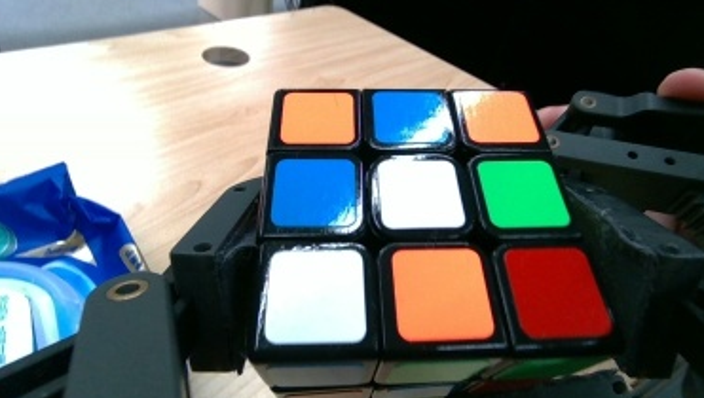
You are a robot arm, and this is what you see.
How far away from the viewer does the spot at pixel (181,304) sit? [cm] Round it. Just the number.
7
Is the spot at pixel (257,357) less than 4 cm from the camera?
no
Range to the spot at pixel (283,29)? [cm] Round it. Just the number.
53
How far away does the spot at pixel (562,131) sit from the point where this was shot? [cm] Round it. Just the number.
14
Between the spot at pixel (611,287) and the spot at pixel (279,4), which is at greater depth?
spot at pixel (279,4)
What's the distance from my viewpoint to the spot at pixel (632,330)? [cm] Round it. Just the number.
7
